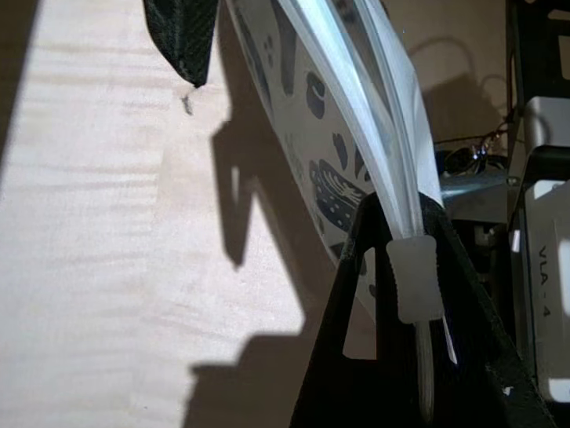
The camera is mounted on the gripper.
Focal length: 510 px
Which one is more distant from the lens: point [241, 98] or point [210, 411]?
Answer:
point [241, 98]
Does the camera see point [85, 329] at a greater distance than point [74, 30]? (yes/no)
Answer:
no
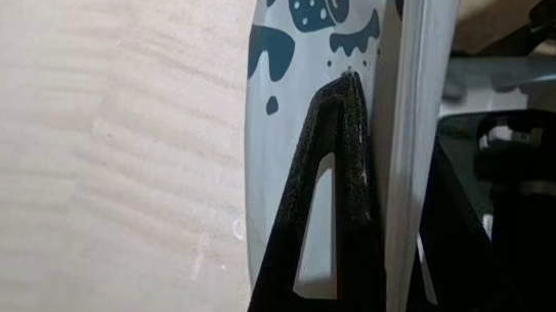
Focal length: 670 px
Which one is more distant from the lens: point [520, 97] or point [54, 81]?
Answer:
point [520, 97]
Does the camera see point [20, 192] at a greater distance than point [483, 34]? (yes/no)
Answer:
no
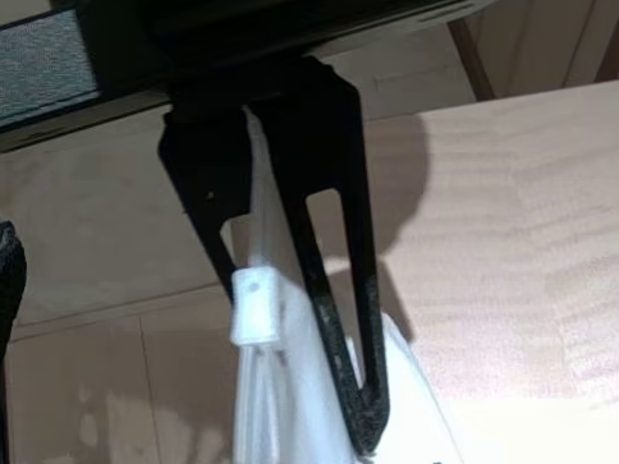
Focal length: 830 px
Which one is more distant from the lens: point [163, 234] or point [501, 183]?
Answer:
point [163, 234]
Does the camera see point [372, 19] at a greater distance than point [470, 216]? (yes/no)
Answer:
no
